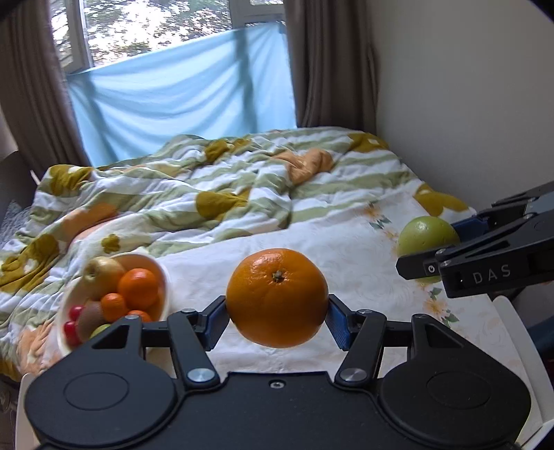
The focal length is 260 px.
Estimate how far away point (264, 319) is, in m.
0.12
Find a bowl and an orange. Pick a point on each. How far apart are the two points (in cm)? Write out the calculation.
Bowl: at (76, 294), depth ≈ 29.8 cm
Orange: at (276, 297), depth ≈ 11.8 cm
Offset in the image plane ≈ 30.9 cm
Depth offset = 29.8 − 11.8 = 18.0 cm
Distance = √(offset in the image plane² + depth offset²) = √(30.9² + 18.0²) = 35.8 cm
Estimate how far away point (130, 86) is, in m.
1.07
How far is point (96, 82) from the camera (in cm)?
97.9
